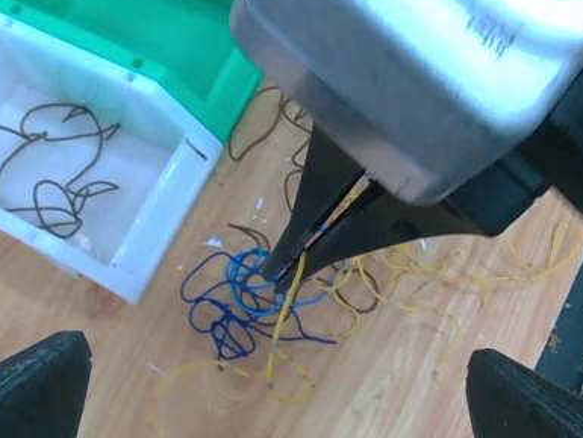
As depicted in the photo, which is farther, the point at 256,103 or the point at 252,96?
the point at 256,103

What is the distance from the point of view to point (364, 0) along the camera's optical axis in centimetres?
7.7

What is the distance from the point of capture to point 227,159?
46.7 centimetres

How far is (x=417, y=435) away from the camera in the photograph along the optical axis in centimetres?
40.4

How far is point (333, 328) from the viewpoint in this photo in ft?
1.401

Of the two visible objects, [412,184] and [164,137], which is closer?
[412,184]

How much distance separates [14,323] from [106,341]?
0.065 meters

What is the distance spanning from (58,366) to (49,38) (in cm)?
33.1

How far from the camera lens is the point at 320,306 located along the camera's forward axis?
0.432m

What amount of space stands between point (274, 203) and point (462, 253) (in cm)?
13.2

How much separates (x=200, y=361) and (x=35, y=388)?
1.019ft

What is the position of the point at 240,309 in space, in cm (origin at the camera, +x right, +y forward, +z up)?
(-3.4, 43.0, -6.1)

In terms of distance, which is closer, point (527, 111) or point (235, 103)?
point (527, 111)

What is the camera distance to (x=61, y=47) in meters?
0.408

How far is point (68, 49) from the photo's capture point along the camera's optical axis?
1.336ft

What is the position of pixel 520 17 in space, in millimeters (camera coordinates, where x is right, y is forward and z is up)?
(26, 75, 22)

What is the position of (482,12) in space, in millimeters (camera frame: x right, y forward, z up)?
(21, 76, 23)

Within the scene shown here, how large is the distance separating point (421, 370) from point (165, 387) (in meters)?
0.166

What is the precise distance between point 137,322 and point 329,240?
0.262 meters

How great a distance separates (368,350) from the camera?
42.2cm

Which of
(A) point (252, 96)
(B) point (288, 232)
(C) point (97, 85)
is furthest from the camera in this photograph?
(A) point (252, 96)

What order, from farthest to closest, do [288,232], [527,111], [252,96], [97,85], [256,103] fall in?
[256,103] → [252,96] → [97,85] → [288,232] → [527,111]

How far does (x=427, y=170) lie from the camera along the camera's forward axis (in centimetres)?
9.0
